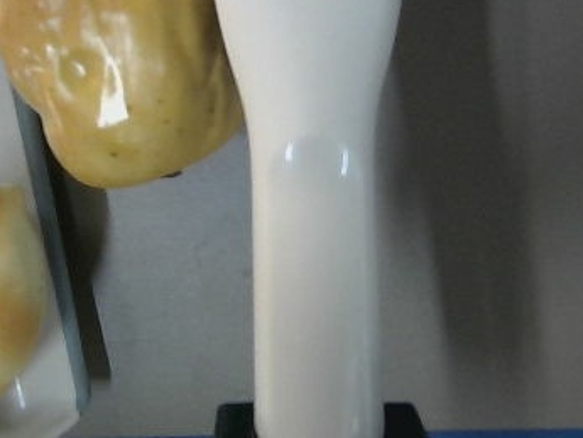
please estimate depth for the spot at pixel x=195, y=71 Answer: 164 mm.
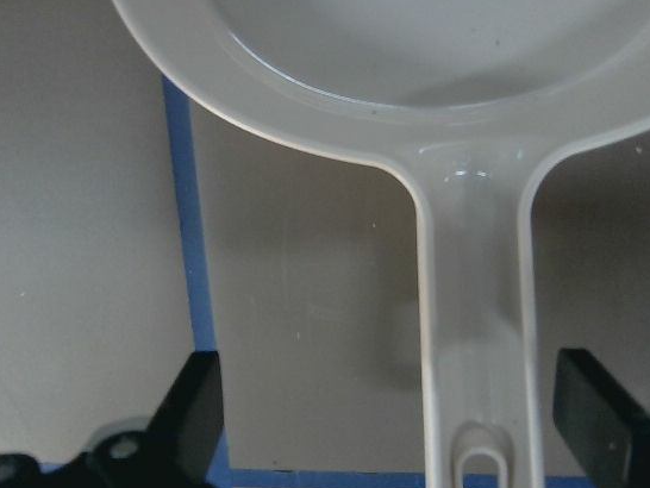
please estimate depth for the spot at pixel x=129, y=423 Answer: 230 mm.
